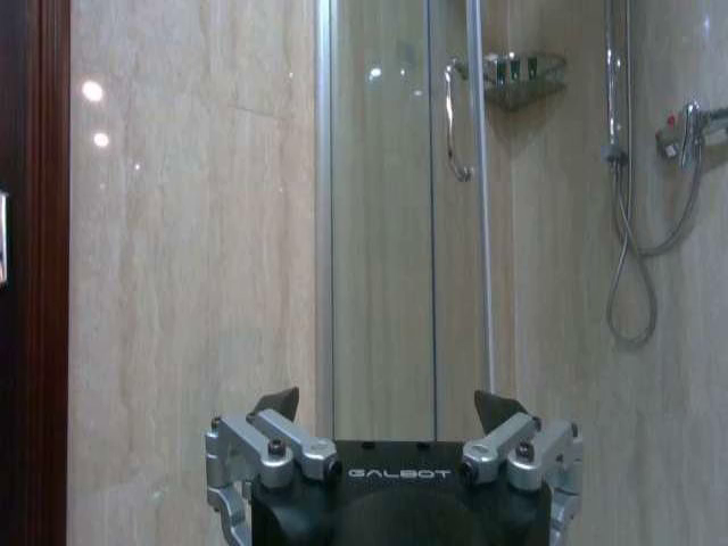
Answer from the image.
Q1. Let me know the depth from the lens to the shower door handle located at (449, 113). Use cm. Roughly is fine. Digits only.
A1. 64

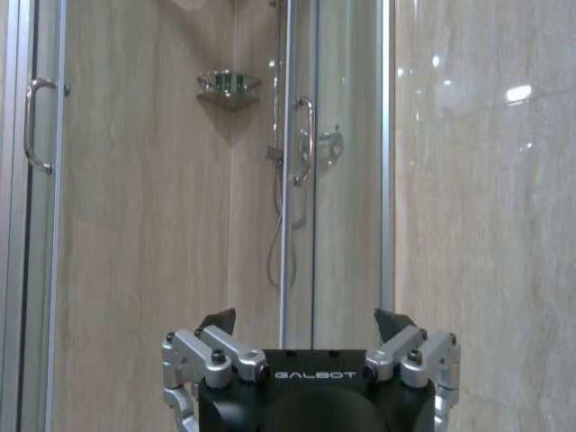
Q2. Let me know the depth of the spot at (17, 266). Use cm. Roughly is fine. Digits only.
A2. 91

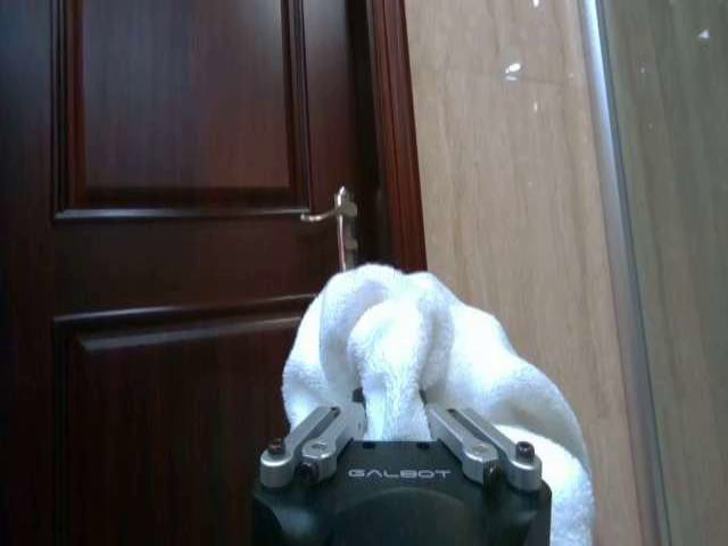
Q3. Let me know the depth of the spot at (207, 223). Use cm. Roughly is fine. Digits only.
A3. 72

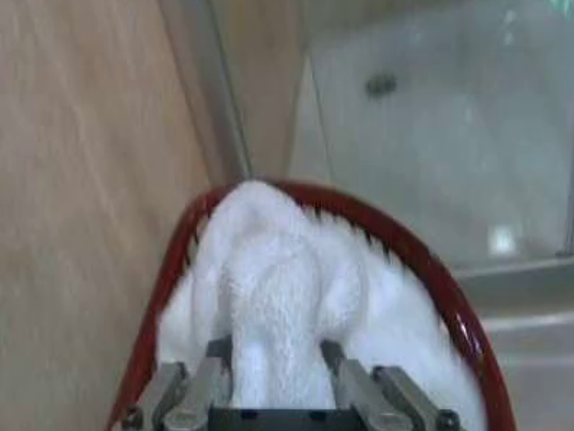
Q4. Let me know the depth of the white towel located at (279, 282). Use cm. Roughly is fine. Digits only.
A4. 19

